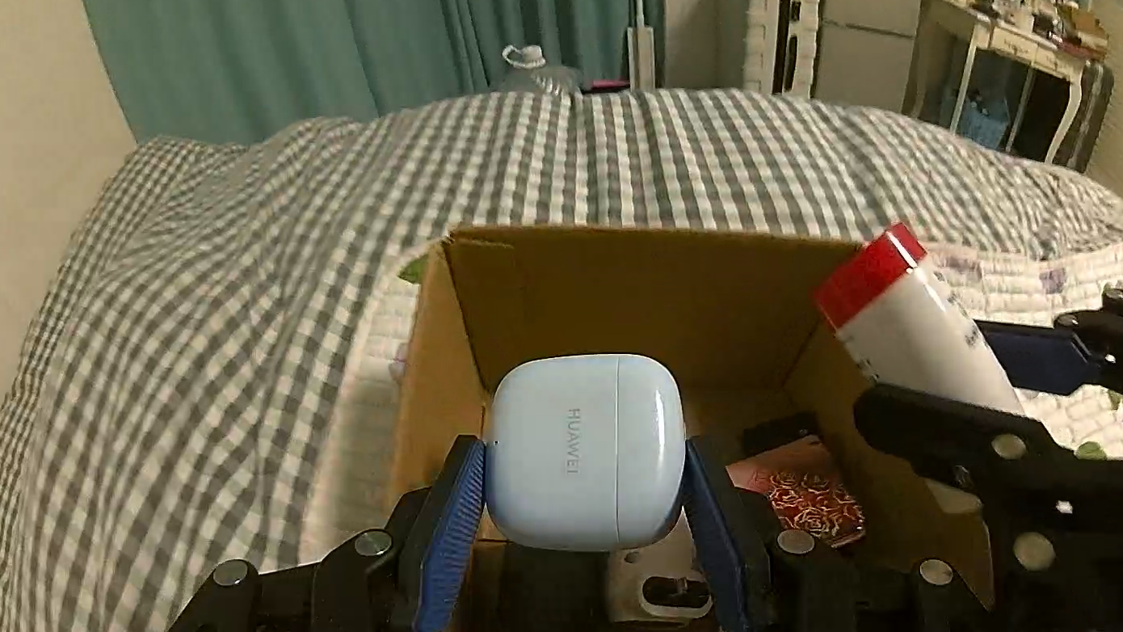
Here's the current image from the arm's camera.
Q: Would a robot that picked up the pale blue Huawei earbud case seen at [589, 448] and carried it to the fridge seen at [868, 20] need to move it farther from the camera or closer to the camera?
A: Farther.
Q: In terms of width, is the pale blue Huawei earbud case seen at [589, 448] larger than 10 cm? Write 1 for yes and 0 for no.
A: 0
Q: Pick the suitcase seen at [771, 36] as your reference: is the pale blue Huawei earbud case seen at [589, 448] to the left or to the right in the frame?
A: Left.
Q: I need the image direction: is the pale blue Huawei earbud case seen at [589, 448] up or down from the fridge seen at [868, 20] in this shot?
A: Down.
